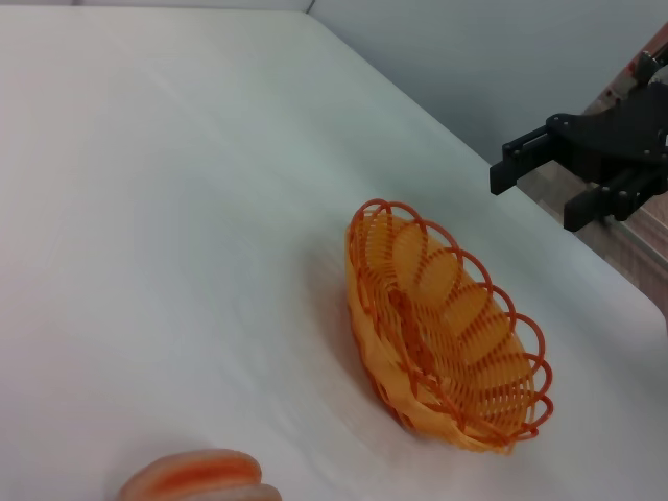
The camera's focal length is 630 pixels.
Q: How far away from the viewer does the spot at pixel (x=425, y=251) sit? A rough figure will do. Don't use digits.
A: Forty-three centimetres.
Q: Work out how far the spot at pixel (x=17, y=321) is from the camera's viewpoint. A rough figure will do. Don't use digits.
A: Twenty-seven centimetres.
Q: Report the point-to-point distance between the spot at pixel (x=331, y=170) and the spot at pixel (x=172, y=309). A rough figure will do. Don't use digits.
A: Twenty-four centimetres.
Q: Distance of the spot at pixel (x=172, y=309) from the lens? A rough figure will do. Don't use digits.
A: Thirty-two centimetres.
